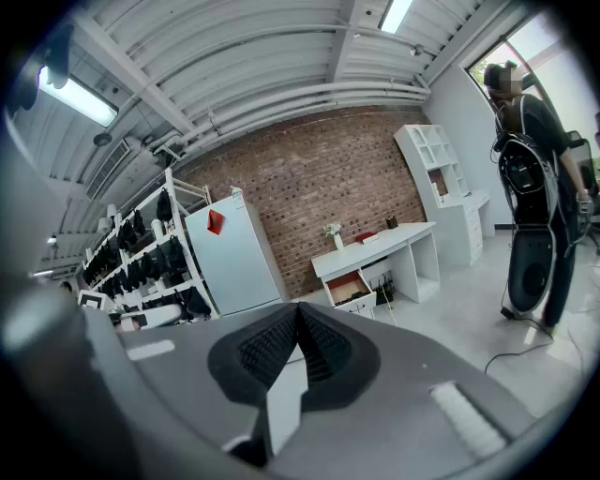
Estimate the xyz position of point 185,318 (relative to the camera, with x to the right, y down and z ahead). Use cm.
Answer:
(-100.1, 71.0, 90.3)

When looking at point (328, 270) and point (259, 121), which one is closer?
point (328, 270)

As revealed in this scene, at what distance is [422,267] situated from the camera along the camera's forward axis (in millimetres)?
1361

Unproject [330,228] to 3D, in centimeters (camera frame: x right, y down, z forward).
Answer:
(30.8, -7.9, 150.6)

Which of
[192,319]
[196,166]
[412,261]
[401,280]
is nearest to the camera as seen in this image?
[192,319]

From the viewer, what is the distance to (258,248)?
1002 mm

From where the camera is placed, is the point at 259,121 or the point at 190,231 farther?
the point at 259,121

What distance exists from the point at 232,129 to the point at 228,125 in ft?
0.24

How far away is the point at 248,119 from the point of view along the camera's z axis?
4.303 feet

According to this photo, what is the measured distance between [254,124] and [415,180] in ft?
7.27

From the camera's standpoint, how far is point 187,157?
144.2cm

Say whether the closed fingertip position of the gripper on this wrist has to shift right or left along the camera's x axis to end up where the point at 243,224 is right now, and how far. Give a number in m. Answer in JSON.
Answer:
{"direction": "left", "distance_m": 0.423}

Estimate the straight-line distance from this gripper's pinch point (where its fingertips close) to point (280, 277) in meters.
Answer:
1.45

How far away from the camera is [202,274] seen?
0.97 metres

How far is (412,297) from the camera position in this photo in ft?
3.97

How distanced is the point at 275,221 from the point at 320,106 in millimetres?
1605

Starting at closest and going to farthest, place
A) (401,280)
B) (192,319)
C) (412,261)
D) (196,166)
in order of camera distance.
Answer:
(192,319) → (412,261) → (401,280) → (196,166)

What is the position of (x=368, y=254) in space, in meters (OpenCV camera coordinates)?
(0.543, 0.154, 1.078)

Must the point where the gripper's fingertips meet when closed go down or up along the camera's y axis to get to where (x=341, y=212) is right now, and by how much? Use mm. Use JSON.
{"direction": "up", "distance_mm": 333}

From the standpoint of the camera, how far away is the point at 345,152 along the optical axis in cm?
162.5

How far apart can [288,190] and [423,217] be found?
1952 millimetres

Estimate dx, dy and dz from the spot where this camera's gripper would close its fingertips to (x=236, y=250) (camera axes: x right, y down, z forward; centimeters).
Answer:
(-47.5, 5.9, 88.1)

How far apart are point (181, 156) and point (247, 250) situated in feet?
5.46

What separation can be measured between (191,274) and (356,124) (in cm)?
258.8

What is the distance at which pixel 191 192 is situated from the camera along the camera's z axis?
1224 millimetres

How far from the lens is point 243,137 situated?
157.3cm
